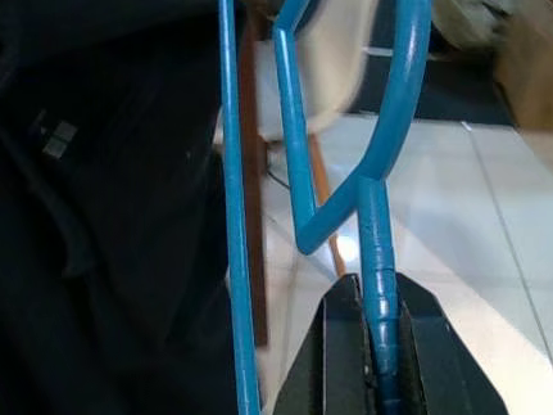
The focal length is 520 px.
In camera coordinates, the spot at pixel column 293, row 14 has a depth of 16 centimeters.
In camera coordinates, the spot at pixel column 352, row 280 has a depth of 10 centimeters.
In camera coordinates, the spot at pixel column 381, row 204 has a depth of 10 centimeters.
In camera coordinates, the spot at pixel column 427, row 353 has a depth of 7 centimeters.
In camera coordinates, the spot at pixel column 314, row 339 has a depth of 8 centimeters.
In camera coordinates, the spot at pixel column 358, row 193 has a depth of 10 centimeters.
